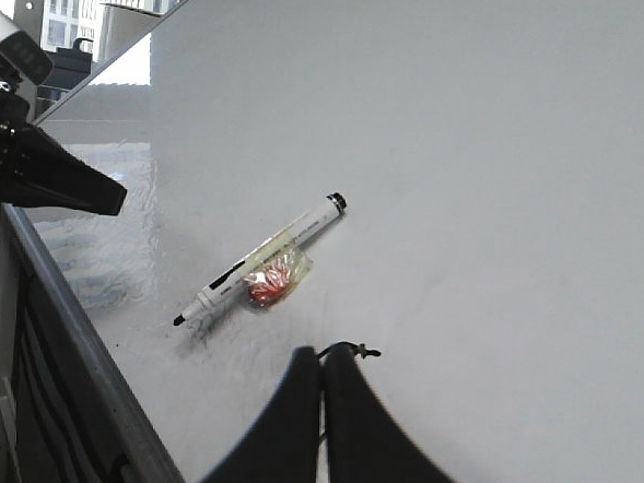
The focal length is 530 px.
How far away does the spot at (162,383) sit from the point where this was shot, in cm? Roughly is fine. -> About 36 cm
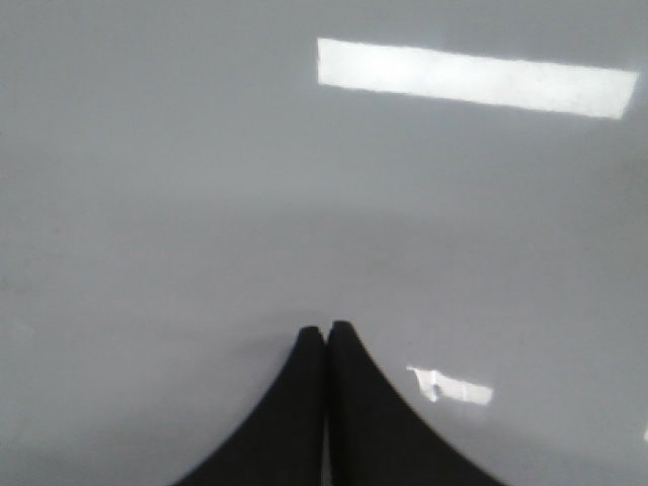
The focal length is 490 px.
How far away does the spot at (246,294) sit from the point where this was shot, in cm? Roughly is fine. -> About 17 cm
